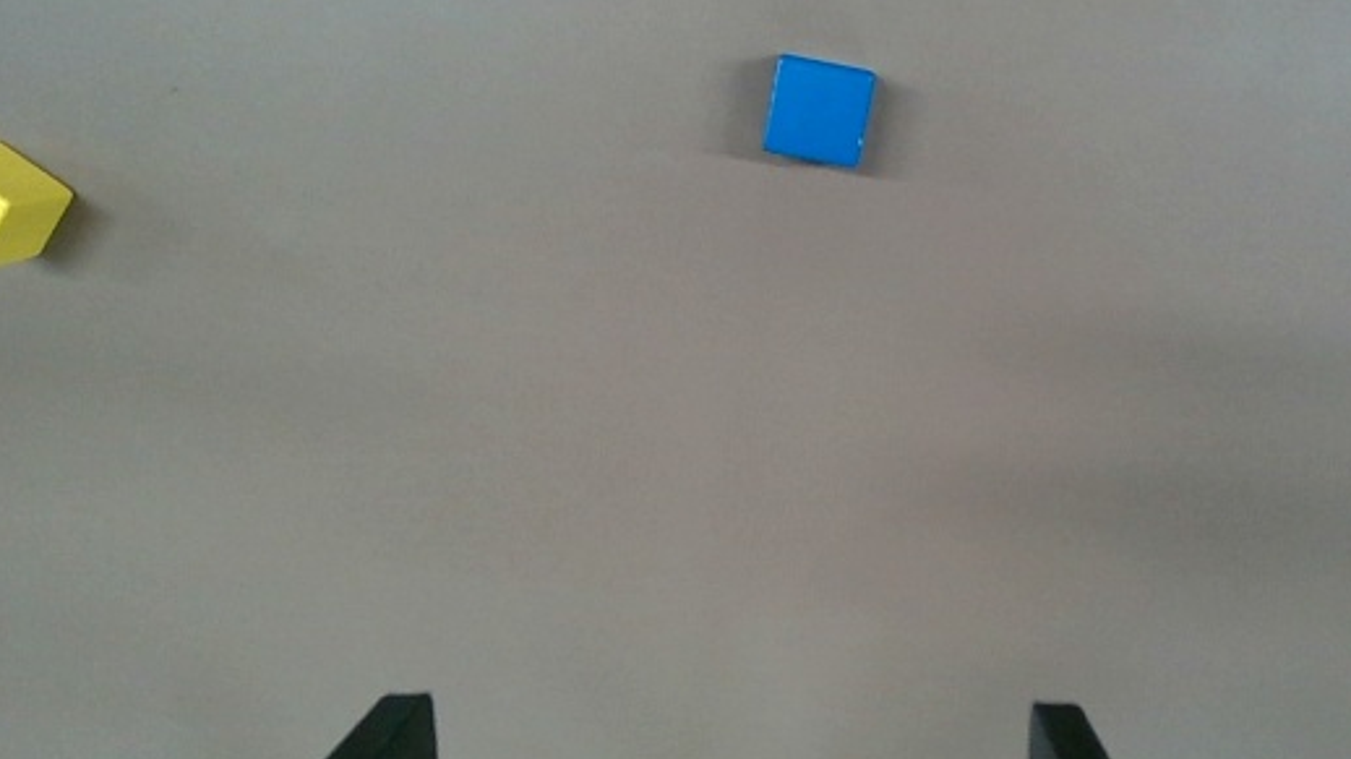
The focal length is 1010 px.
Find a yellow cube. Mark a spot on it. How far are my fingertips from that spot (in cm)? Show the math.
Where the fingertips would meet: at (743, 723), depth ≈ 16.4 cm
Yellow cube: at (16, 202), depth ≈ 54.0 cm
Ahead = object depth - fingertip depth = 54.0 - 16.4 = 37.6 cm
Right of the fingertips ≈ -41.8 cm
Down from the fingertips ≈ -14.3 cm
Straight-line distance = √(ahead² + right² + down²) = √(37.6² + (-41.8)² + (-14.3)²) = 58.0 cm
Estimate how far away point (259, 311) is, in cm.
60.3
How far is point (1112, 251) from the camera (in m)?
0.586
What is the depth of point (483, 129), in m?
0.569
